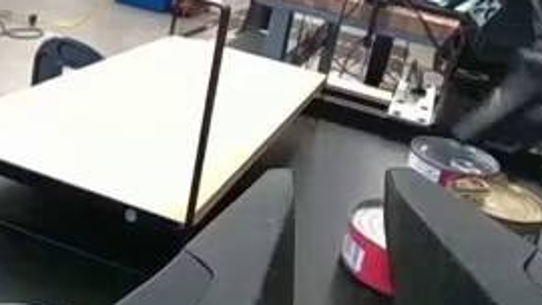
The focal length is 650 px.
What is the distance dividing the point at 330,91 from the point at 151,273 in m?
0.436

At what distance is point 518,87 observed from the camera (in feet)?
1.397

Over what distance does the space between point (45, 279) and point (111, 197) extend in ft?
0.195

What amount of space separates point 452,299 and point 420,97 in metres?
0.767

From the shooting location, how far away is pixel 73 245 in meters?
0.428

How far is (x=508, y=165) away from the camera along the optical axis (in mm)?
710

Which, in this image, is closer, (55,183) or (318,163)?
(55,183)

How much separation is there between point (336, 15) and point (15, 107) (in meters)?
1.384

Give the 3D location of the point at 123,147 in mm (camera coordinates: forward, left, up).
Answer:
(467, 105, 4)

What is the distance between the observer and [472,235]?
80mm

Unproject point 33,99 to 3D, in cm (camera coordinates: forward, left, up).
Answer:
(51.3, 18.7, 4.3)

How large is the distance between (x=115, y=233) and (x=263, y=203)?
1.235ft

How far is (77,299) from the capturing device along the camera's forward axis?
1.249 ft

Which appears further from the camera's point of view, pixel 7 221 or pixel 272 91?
pixel 272 91

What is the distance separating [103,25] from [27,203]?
3197mm

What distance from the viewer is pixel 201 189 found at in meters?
0.431

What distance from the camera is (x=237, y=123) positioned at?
0.558 m

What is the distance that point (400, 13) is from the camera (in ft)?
5.644

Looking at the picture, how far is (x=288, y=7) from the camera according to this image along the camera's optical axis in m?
1.806

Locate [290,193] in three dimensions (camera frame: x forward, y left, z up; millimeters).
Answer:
(98, -3, -6)
